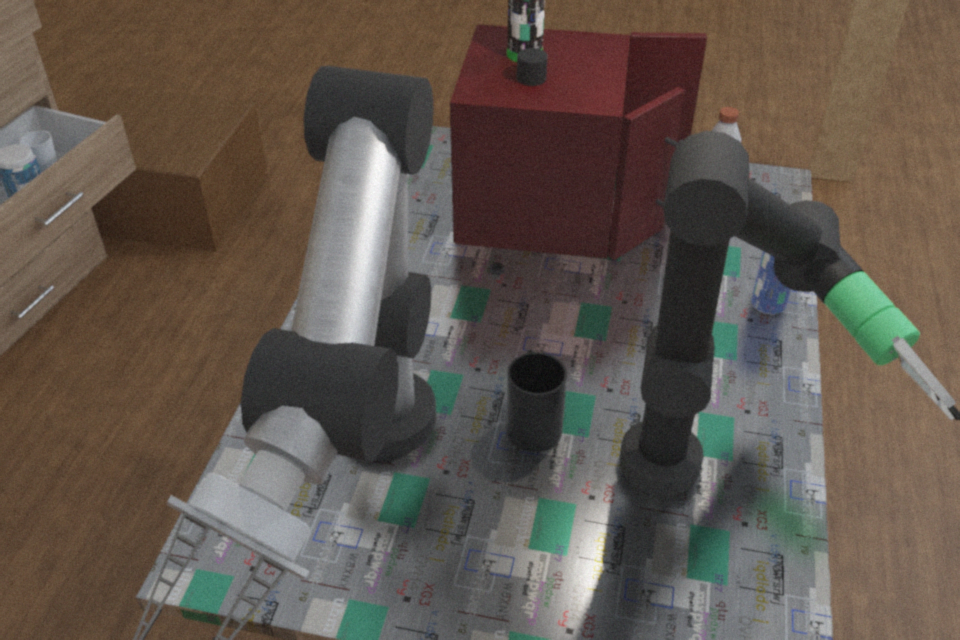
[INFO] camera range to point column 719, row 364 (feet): 4.6
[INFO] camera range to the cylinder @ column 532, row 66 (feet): 4.7
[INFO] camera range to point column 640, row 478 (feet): 4.0
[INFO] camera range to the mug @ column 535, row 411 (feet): 4.0
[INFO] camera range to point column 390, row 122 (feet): 3.3
